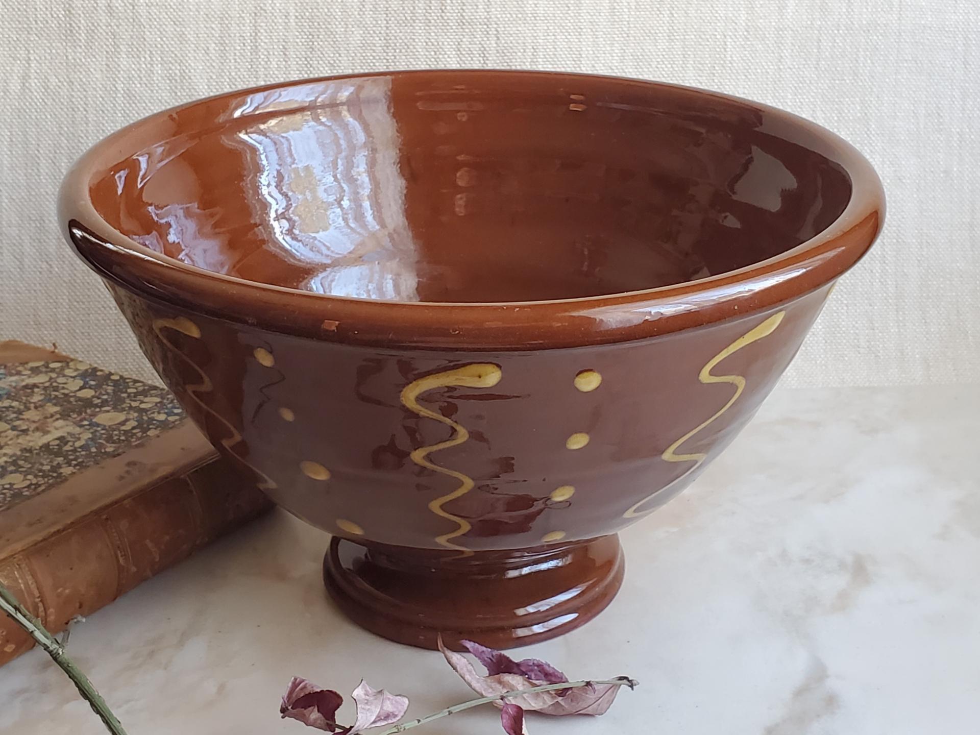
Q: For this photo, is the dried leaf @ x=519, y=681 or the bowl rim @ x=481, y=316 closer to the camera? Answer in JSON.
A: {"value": "bowl rim"}
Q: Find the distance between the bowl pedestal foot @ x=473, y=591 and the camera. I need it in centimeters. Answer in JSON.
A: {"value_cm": 58}
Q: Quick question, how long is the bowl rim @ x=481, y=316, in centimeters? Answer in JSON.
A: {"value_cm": 22}
